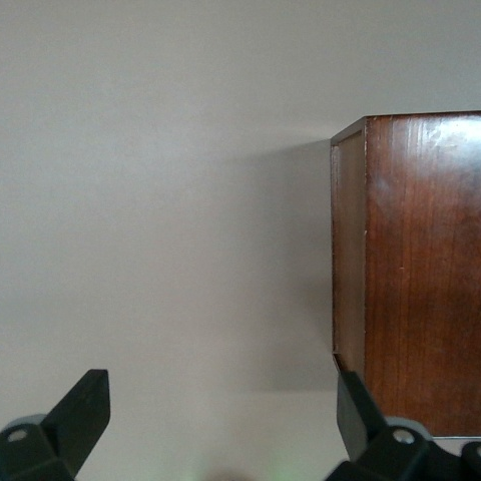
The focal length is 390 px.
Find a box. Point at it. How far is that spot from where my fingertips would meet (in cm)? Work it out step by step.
Where the fingertips would meet: at (223, 391), depth ≈ 16.4 cm
Box: at (465, 270), depth ≈ 39.1 cm
Ahead = object depth - fingertip depth = 39.1 - 16.4 = 22.7 cm
Right of the fingertips ≈ 23.1 cm
Down from the fingertips ≈ -3.7 cm
Distance = sqrt(ahead^2 + right^2 + down^2) = sqrt(22.7^2 + 23.1^2 + (-3.7)^2) = 32.6 cm
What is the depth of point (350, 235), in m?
0.47
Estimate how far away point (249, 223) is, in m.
0.61
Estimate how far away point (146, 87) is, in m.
0.59
